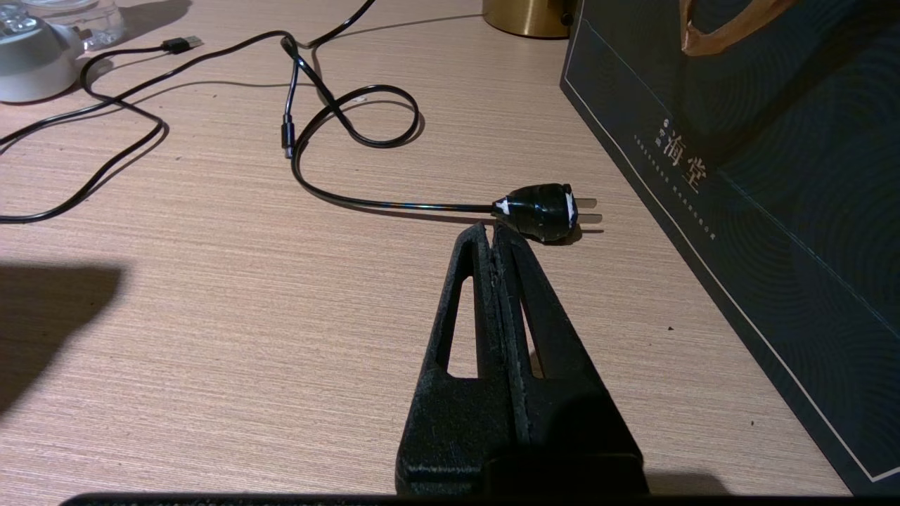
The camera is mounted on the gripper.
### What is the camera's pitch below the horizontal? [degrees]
48

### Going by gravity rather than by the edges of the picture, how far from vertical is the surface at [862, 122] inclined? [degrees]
1

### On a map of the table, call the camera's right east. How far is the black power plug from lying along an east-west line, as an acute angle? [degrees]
0

